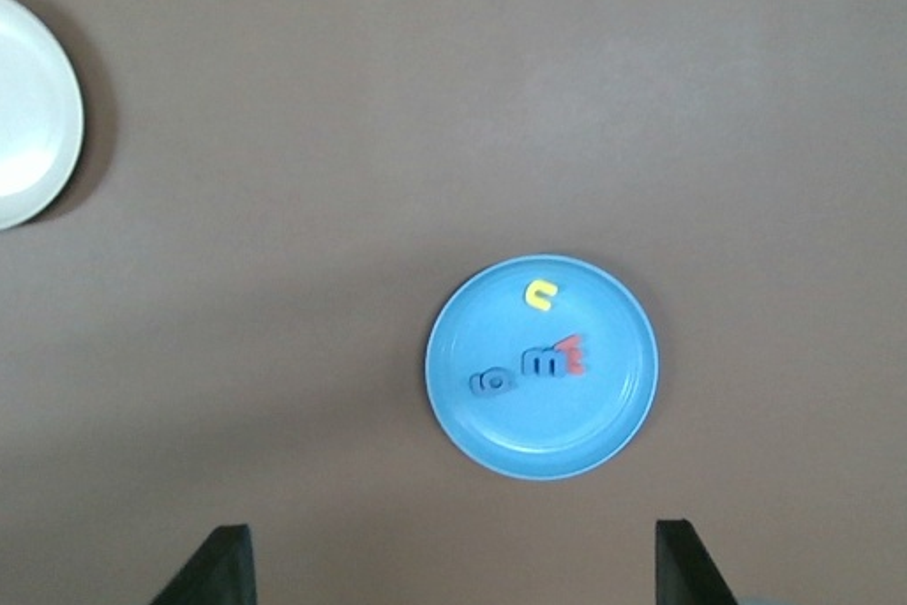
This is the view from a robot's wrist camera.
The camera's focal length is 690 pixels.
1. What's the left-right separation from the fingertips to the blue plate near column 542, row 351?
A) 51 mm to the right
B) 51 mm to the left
A) 51 mm to the right
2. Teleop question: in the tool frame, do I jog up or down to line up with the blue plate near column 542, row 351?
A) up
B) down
B) down
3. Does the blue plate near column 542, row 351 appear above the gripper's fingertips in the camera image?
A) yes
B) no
A) yes
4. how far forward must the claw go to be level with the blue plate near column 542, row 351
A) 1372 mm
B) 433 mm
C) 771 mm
B) 433 mm
